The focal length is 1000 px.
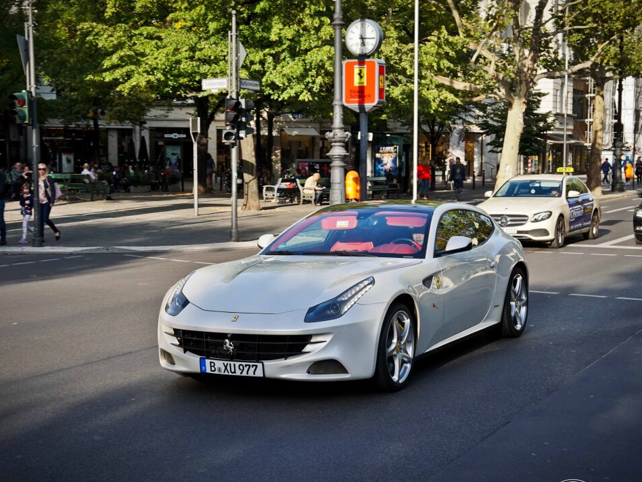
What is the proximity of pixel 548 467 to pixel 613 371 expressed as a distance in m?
2.87

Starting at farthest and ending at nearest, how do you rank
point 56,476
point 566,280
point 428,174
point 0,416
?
1. point 428,174
2. point 566,280
3. point 0,416
4. point 56,476

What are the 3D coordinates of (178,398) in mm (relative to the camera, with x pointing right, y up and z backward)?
(-1026, -1131, -7205)

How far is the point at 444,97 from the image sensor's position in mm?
34797

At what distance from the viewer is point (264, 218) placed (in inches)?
1186

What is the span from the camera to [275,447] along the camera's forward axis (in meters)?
5.88

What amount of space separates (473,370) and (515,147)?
2957 cm

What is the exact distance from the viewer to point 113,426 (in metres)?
6.37

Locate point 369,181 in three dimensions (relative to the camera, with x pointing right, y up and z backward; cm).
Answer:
(189, 235, -3940)

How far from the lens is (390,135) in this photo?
1695 inches

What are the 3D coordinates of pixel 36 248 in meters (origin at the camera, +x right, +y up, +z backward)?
(-5.77, -0.16, -20.39)

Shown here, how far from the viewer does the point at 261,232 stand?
24.9 meters

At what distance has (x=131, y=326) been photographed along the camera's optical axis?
1053 centimetres

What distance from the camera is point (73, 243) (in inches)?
860

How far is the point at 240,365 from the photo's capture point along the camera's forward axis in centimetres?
692

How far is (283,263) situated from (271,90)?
24.0 meters

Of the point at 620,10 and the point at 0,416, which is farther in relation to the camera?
the point at 620,10

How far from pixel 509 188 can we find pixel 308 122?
4584cm

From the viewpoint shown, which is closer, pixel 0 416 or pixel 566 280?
pixel 0 416

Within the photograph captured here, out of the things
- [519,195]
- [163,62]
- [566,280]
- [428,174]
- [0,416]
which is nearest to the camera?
[0,416]

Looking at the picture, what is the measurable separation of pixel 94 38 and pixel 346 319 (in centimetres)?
2740

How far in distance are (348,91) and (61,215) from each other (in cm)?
1343
